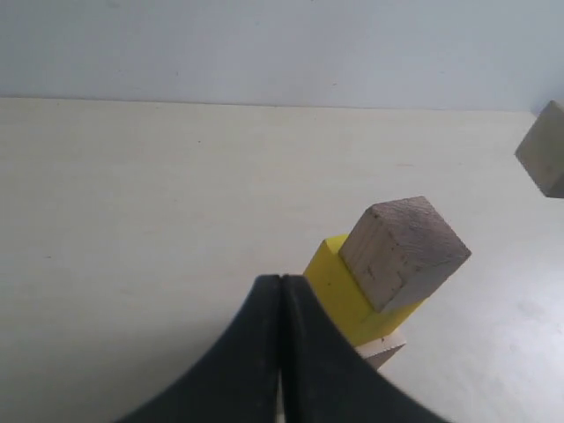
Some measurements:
Looking at this photo, what's the depth of point (397, 322)? I need it in cm. A rough figure will do. -> 32
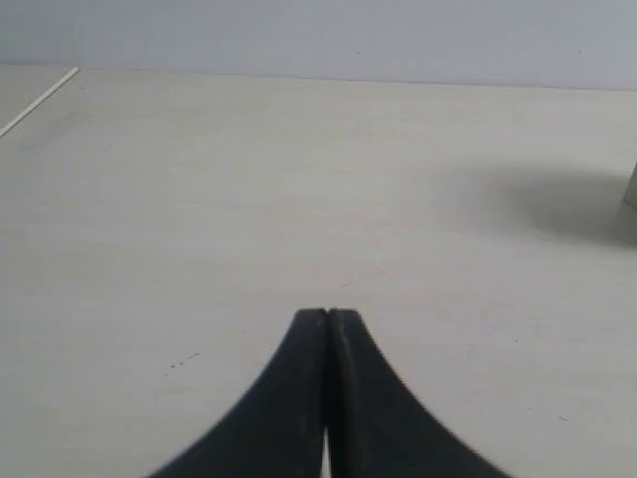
Looking at this photo, what's the depth of point (555, 56)? I need it in cm. A rough figure will do. -> 62
